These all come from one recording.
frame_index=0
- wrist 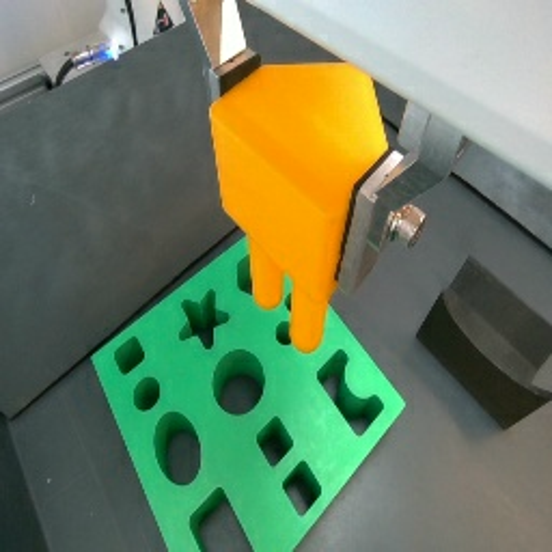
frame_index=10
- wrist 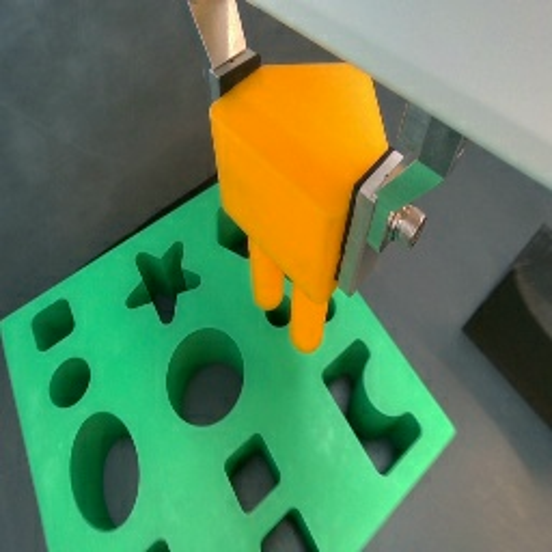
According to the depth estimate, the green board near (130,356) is 0.234 metres from the camera.
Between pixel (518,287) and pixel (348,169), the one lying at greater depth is pixel (518,287).
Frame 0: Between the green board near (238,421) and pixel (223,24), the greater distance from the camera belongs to the green board near (238,421).
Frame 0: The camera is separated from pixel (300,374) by 0.345 metres.
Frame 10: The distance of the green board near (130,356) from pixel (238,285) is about 0.085 metres.
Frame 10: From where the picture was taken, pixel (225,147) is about 0.134 metres away.
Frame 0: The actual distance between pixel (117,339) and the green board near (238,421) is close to 0.147 metres.
